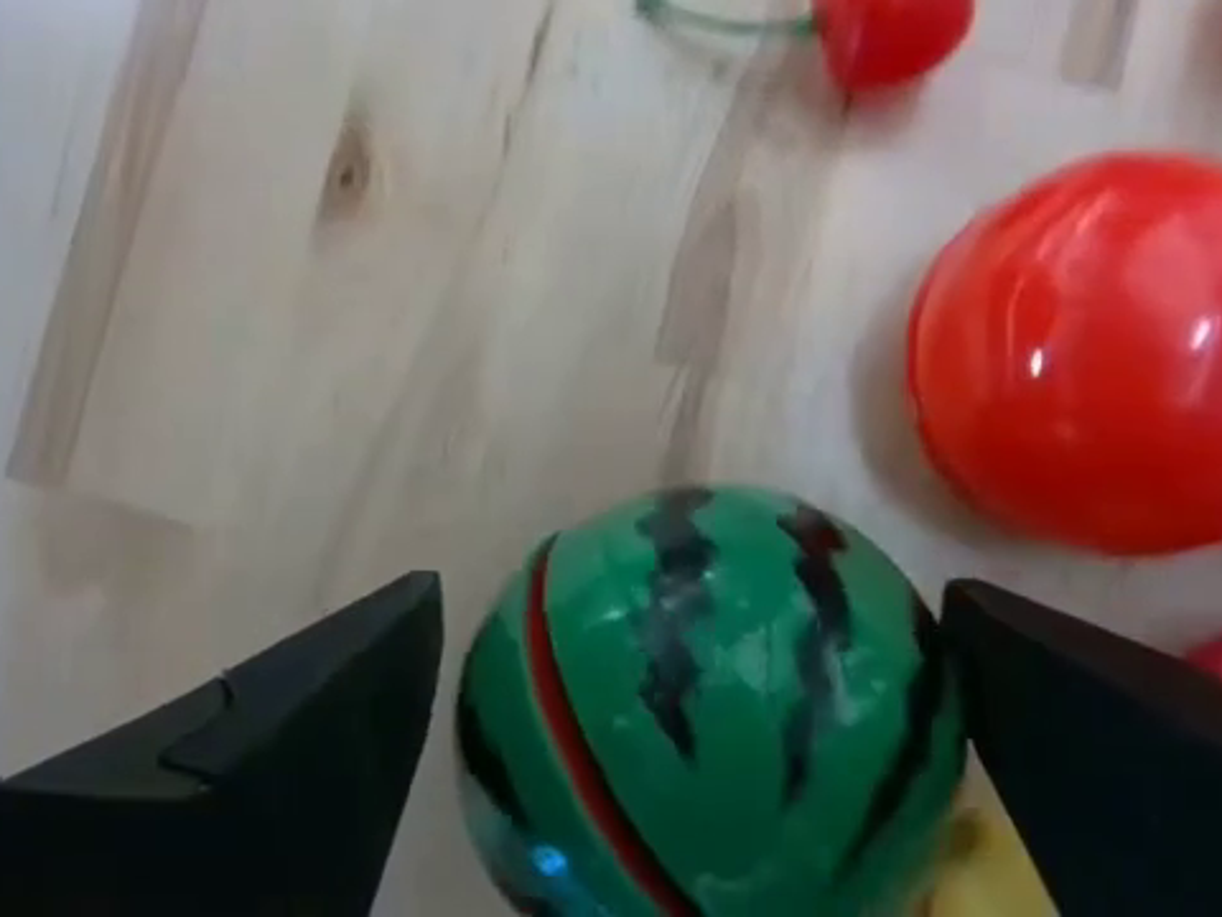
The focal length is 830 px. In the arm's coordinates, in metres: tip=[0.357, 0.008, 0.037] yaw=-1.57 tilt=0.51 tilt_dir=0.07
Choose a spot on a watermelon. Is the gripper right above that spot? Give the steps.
Watermelon: at (703, 673)
Where the gripper would land: (696, 610)
Error right in the image ≈ 0.000 m
Error up in the image ≈ -0.006 m
Image right, in the arm's axes = (cos(yaw), sin(yaw)) = (cos(-1.57), sin(-1.57)) = (0.001, -1.000)
Image up, in the arm's axes = (-sin(yaw), cos(yaw)) = (1.000, 0.001)
Move = error right × image right + error up × image up = 0.000 × (0.001, -1.000) + (-0.006) × (1.000, 0.001) = (-0.006, 0.000) m
New position = tip + move = (0.357, 0.008) + (-0.006, 0.000) = (0.351, 0.008) m
Length of the move = √((-0.006)² + 0.000²) = 0.006 m
Lined up (within 0.02 m)? 0.006 < 0.02, so yes
